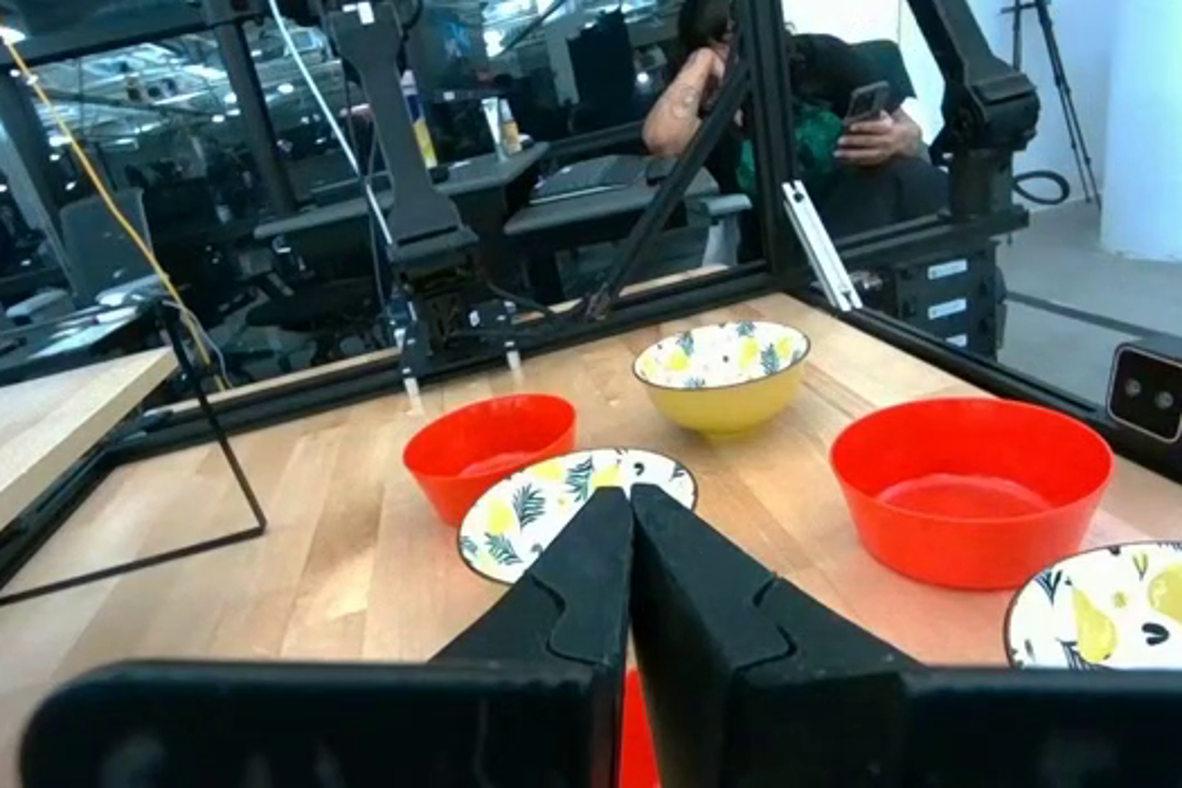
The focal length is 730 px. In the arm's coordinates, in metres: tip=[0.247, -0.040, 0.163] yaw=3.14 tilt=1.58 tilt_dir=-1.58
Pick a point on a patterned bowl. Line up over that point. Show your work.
Patterned bowl: at (1144, 606)
Spot straight below the gripper: below the picture
Gap right in the picture ≈ 0.168 m
Gap up in the picture ≈ 0.115 m
Picture right, in the arm's axes = (cos(yaw), sin(yaw)) = (cos(3.14), sin(3.14)) = (-1.000, 0.002)
Picture up, in the arm's axes = (-sin(yaw), cos(yaw)) = (-0.002, -1.000)
Move = gap right · picture right + gap up · picture up = 0.168 · (-1.000, 0.002) + 0.115 · (-0.002, -1.000) = (-0.168, -0.115) m
New position = tip + move = (0.247, -0.040) + (-0.168, -0.115) = (0.079, -0.155) m
Length of the move = √((-0.168)² + (-0.115)²) = 0.204 m
Lined up to begin with (within 0.02 m)? 0.204 ≥ 0.02, so no
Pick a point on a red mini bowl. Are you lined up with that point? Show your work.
Red mini bowl: at (973, 476)
Spot straight below the gripper: below the picture
Gap right in the picture ≈ 0.185 m
Gap up in the picture ≈ 0.260 m
Picture right, in the arm's axes = (cos(yaw), sin(yaw)) = (cos(3.14), sin(3.14)) = (-1.000, 0.002)
Picture up, in the arm's axes = (-sin(yaw), cos(yaw)) = (-0.002, -1.000)
Move = gap right · picture right + gap up · picture up = 0.185 · (-1.000, 0.002) + 0.260 · (-0.002, -1.000) = (-0.186, -0.260) m
New position = tip + move = (0.247, -0.040) + (-0.186, -0.260) = (0.061, -0.300) m
Length of the move = √((-0.186)² + (-0.260)²) = 0.320 m
Lined up (within 0.02 m)? 0.320 ≥ 0.02, so no
